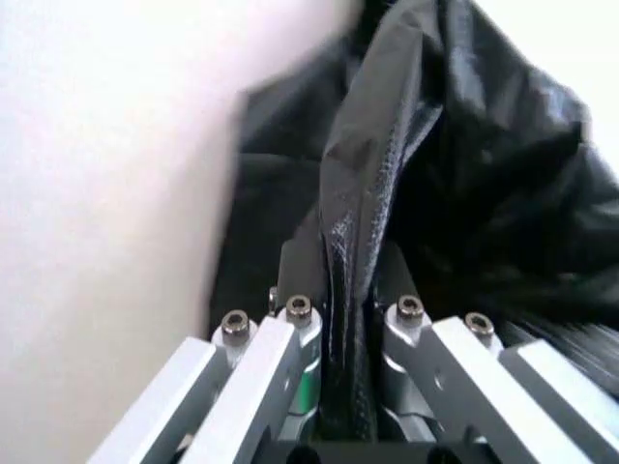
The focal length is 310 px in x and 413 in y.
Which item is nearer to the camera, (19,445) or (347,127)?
(347,127)

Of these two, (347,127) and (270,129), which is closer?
(347,127)

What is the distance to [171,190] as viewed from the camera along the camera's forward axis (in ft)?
1.080

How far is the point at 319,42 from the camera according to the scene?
335mm

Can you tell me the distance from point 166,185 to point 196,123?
2.29 inches

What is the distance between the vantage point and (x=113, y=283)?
335 millimetres

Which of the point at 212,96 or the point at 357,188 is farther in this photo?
the point at 212,96

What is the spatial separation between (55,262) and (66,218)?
3.7 cm

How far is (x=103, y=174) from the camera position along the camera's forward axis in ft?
0.981

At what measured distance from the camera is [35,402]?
1.111 feet

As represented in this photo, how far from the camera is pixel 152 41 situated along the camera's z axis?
0.925 ft

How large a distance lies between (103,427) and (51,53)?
0.317m

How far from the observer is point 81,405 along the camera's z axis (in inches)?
14.20

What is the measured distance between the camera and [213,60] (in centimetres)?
30.4

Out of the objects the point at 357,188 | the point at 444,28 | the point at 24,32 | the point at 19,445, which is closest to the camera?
the point at 357,188

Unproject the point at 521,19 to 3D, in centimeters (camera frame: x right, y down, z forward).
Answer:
(29.2, -21.9, 41.9)

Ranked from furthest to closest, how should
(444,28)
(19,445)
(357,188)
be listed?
1. (19,445)
2. (444,28)
3. (357,188)

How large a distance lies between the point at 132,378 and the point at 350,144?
38.3 cm

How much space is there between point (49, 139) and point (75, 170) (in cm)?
2.7

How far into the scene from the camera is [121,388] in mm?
374

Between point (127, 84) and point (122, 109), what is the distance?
0.059 ft

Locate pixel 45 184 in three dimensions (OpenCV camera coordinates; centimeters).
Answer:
(-24.0, -3.5, 28.4)

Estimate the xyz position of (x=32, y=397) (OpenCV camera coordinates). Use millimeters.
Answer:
(-298, 133, 336)
